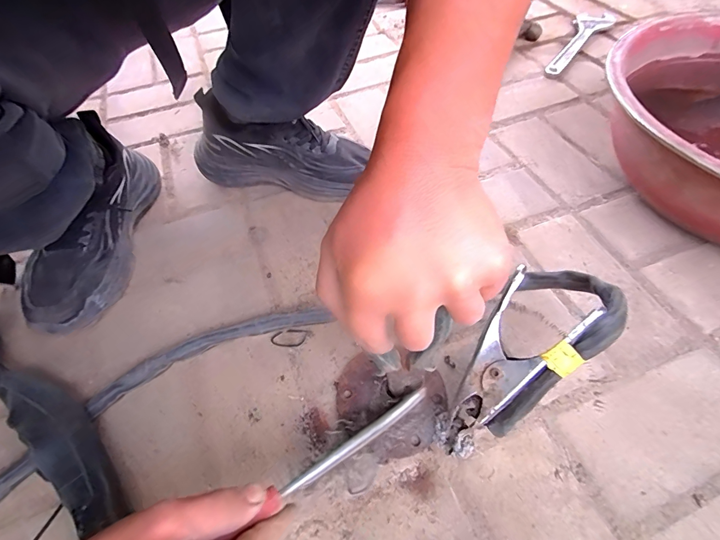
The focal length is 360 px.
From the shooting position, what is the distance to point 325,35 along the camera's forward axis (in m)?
0.36

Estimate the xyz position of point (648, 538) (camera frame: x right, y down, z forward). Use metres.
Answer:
(0.224, 0.208, 0.282)

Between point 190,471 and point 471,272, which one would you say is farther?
point 190,471

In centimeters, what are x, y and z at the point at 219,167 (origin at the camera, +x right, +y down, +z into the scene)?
(-19.8, -14.4, 51.3)

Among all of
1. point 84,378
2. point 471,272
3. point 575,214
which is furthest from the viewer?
point 575,214

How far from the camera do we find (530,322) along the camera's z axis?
15.48 inches

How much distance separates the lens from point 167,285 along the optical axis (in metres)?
0.44

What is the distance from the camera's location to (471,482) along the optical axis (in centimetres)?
30.9

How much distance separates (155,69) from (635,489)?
100.1 cm

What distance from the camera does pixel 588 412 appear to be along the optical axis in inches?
13.30

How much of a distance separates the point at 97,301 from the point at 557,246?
0.54 metres

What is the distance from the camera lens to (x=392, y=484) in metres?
0.31

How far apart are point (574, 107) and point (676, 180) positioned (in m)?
0.28

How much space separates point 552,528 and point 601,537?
0.04m

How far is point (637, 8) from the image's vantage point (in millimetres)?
812

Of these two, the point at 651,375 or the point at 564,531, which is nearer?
the point at 564,531

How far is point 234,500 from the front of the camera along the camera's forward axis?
0.698 feet

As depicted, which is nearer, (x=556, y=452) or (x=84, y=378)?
(x=556, y=452)

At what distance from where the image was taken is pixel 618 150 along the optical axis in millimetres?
466

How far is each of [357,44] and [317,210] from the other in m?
0.21

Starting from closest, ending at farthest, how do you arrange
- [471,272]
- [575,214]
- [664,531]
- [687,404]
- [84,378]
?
[471,272] → [664,531] → [687,404] → [84,378] → [575,214]

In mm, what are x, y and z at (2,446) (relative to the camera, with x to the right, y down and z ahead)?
(-342, 168, 348)

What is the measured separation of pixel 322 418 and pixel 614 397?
0.907 ft
